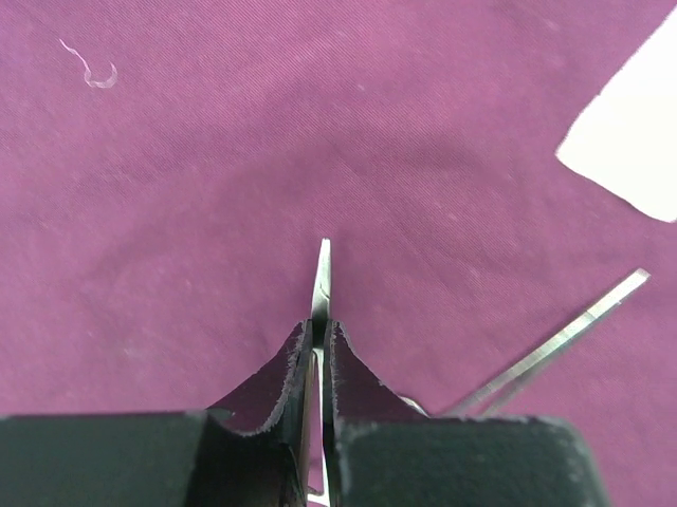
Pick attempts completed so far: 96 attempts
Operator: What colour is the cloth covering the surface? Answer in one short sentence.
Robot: The cloth is purple.
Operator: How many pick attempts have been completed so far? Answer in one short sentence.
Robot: So far, 96 attempts have been completed.
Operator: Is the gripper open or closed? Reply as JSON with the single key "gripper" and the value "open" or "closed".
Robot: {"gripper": "closed"}
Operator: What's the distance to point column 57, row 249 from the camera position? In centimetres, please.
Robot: 15.5 cm.
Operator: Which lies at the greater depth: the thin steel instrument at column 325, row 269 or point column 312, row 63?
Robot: Looks like the thin steel instrument at column 325, row 269.
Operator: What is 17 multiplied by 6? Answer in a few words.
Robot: It is 102.
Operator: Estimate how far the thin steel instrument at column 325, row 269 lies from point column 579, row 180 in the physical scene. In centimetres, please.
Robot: 9.6 cm or so.
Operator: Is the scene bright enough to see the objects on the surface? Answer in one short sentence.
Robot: Yes, the scene is lit well enough to see the objects on the surface.
